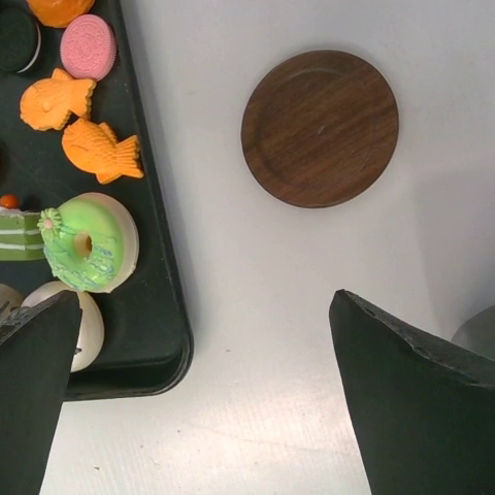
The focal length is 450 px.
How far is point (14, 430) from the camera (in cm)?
9.8
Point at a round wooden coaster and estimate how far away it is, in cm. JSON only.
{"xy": [320, 118], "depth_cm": 25.3}
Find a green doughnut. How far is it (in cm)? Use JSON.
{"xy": [83, 229], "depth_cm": 29.0}
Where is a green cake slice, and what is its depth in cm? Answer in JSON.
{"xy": [1, 234], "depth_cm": 31.8}
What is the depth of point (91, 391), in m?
0.314
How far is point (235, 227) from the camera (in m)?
0.284
